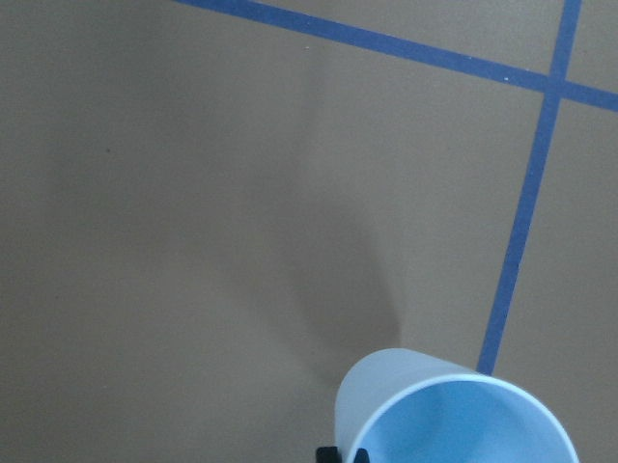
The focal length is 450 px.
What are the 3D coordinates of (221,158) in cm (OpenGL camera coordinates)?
(-4.8, 4.1, -24.5)

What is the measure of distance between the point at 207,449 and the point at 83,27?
0.241 m

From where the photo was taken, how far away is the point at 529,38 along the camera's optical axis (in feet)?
0.821

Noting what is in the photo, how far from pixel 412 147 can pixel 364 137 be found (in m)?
0.028

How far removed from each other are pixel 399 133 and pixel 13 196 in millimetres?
213

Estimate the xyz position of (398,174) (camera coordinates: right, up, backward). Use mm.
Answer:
(50, 33, -251)

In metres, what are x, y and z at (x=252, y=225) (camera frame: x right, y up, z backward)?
(-0.031, 0.004, -0.248)

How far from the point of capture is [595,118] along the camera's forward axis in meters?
0.255

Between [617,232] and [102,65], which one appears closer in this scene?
[102,65]

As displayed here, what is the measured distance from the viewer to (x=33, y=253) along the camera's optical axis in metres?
0.243

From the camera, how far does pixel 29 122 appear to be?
23.9 cm

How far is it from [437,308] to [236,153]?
14.3 cm

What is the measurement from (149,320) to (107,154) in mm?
93

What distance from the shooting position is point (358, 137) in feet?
0.814

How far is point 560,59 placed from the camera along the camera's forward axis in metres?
0.252

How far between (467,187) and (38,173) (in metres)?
0.236

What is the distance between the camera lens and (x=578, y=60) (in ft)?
0.828

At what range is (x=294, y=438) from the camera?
0.840 feet

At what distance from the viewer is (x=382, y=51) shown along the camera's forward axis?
0.246 meters

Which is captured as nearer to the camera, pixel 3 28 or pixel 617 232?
pixel 3 28
